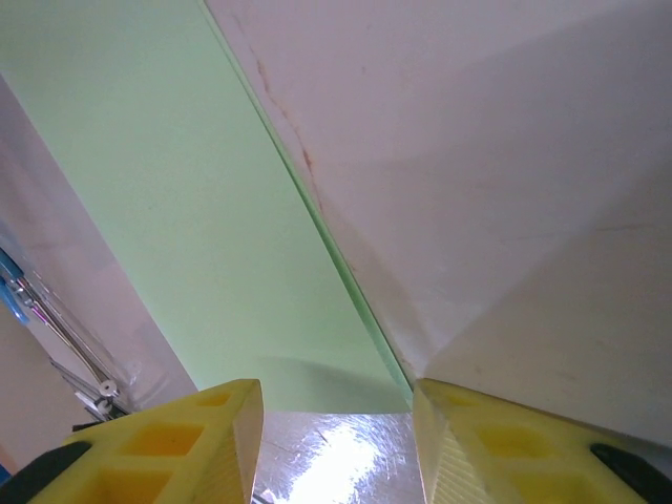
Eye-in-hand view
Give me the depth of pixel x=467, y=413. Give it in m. ~0.07 m
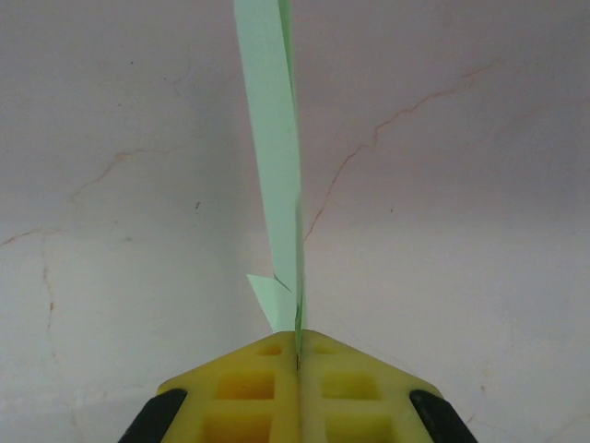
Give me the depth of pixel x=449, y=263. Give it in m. ~0.24 m
